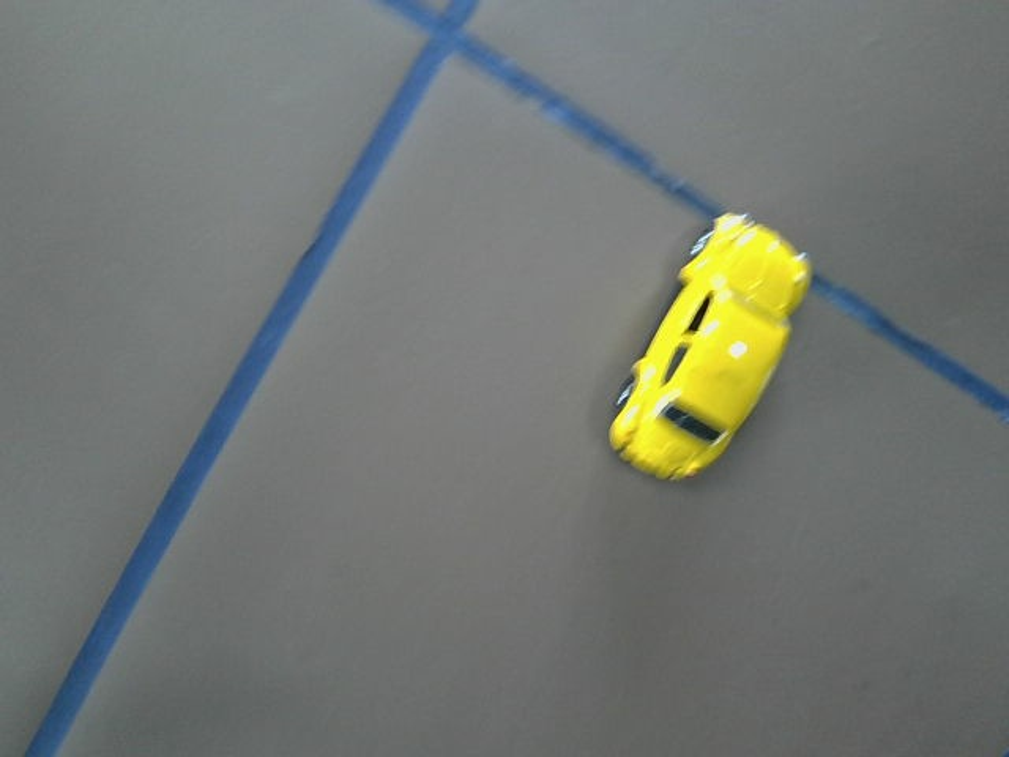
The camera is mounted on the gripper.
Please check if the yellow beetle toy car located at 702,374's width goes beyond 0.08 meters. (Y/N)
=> N
